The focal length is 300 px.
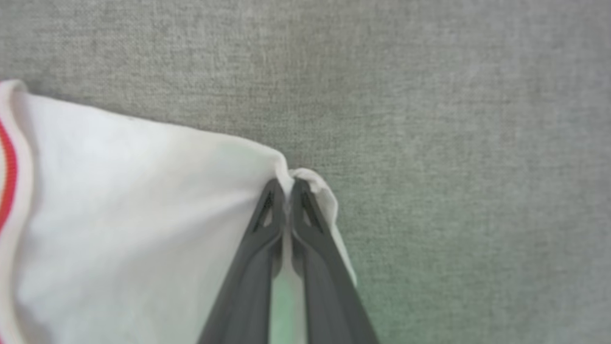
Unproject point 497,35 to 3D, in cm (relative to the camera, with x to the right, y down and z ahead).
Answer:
(6.0, -4.3, 9.6)

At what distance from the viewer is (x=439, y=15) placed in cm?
9.3

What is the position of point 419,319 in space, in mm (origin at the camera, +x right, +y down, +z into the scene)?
(37, 48, 99)

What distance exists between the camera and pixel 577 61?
0.327 feet

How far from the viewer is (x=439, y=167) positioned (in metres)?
0.096

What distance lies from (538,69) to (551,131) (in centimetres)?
2.1

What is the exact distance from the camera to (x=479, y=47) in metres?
0.095

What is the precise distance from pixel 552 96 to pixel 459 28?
39 mm

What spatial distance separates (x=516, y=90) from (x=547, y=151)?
0.023m

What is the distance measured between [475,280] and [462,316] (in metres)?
0.013

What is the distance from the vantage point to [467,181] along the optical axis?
0.097 metres

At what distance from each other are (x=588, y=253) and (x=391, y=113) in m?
0.085

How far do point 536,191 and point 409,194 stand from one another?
0.139ft

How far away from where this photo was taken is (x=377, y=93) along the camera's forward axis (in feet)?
0.305

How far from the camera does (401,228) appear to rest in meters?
0.096

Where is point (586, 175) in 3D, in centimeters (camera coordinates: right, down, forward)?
(9.3, 0.1, 10.2)

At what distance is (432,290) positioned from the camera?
3.87 inches

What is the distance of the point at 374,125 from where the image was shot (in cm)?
9.4
